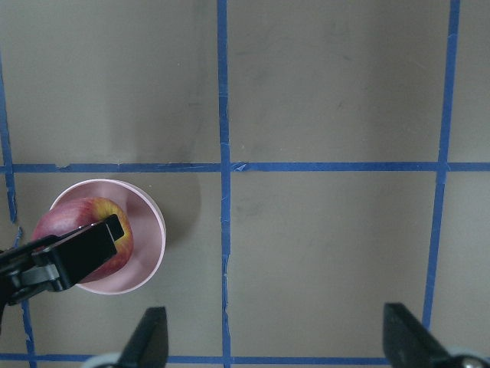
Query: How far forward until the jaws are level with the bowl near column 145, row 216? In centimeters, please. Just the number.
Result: 23.3
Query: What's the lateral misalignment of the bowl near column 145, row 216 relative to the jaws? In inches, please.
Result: 4.9 to the left
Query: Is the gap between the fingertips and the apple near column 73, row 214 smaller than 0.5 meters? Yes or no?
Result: Yes.
